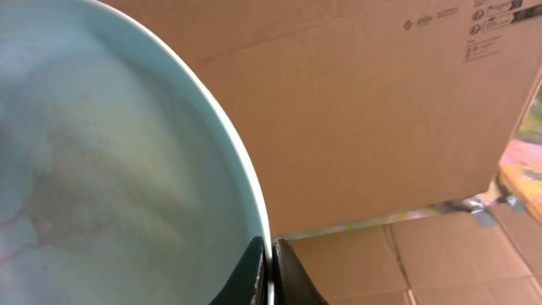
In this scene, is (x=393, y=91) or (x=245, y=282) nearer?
(x=245, y=282)

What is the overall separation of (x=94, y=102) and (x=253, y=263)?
0.354ft

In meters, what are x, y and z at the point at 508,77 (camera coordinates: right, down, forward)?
(0.401, -0.123, 0.455)

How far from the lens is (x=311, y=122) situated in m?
0.55

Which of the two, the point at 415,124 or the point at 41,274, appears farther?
the point at 415,124

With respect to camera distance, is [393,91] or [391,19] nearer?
[391,19]

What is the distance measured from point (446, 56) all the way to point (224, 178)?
0.48m

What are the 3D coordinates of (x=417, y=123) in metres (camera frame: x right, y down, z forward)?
(0.291, -0.055, 0.532)

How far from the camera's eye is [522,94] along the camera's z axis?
47.2cm

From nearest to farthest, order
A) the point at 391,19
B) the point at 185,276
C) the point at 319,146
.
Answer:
1. the point at 185,276
2. the point at 391,19
3. the point at 319,146

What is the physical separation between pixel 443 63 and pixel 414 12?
0.11 metres

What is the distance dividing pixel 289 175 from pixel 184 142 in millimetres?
540

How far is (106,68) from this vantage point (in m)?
0.12

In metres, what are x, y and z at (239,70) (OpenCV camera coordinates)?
(-0.052, -0.144, 0.490)

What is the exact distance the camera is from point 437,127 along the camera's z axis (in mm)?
533

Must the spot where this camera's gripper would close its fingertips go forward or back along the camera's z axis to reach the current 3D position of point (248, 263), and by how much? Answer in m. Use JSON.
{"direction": "back", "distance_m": 0.022}

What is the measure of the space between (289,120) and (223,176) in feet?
1.47

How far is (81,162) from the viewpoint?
0.429ft

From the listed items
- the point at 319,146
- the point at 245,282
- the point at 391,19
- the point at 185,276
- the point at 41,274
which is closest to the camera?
the point at 245,282

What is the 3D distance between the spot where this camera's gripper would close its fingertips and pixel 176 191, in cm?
4.7

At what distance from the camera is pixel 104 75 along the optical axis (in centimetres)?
12.4

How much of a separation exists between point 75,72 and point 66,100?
0.01 m

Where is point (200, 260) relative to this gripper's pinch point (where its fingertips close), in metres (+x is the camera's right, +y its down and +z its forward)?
(-0.028, 0.011, 0.020)

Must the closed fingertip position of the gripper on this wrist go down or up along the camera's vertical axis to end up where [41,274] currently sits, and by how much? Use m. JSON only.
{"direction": "down", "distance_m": 0.029}

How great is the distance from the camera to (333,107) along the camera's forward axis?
524 mm

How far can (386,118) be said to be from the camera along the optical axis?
1.741 ft

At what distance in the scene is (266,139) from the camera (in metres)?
0.58
